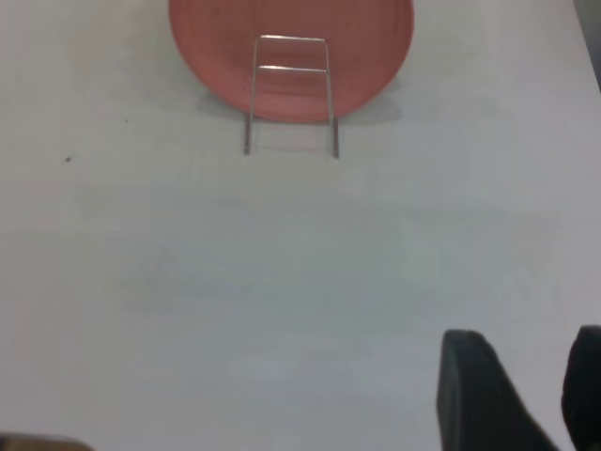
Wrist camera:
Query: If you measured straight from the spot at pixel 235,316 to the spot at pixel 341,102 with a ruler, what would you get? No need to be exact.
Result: The direct distance between the spot at pixel 235,316 and the spot at pixel 341,102 works out to 236 mm.
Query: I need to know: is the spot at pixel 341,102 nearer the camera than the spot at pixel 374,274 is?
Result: No.
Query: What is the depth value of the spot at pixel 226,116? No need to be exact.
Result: In camera coordinates, the spot at pixel 226,116 has a depth of 570 mm.
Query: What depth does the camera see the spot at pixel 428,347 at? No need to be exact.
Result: From the viewpoint of this photo, the spot at pixel 428,347 is 451 mm away.
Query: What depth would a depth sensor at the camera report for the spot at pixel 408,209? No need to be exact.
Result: The distance from the camera to the spot at pixel 408,209 is 517 mm.
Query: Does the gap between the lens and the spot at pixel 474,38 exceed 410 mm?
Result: Yes.
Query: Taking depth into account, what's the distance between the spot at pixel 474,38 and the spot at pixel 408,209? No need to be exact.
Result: The real-world distance between the spot at pixel 474,38 and the spot at pixel 408,209 is approximately 243 mm.
